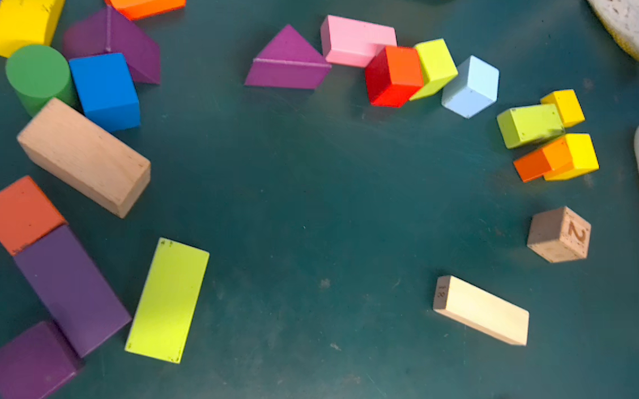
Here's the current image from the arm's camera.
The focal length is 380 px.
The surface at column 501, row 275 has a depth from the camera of 0.323m.
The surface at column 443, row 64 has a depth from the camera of 0.309m.
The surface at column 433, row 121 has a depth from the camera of 0.333m.
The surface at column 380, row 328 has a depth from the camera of 0.266m.
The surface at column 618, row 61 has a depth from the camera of 0.467m.
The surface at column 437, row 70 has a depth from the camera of 0.305m.
